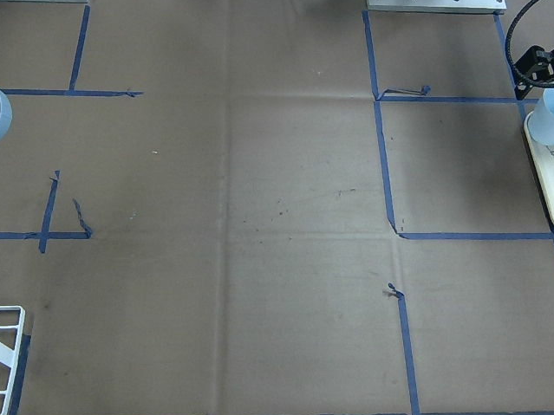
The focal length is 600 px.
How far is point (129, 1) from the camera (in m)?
1.056
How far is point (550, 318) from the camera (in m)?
0.818
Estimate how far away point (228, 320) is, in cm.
79.6
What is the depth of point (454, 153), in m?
0.940
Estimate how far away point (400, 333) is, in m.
0.799
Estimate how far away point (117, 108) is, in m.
0.950
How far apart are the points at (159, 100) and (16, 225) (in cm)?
28.3
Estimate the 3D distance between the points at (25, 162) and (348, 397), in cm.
56.3
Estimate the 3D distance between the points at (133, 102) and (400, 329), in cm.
52.5
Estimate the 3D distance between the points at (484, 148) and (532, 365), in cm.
32.4
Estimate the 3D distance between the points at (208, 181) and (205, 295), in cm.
17.2
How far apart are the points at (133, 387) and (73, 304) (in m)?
0.138
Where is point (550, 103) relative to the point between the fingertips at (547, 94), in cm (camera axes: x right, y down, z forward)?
2.4, 1.0, 4.1
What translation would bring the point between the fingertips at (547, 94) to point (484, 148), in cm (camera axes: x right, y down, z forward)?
-7.7, 8.0, 4.9
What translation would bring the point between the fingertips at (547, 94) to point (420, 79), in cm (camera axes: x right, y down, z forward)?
-16.2, -3.5, 10.7
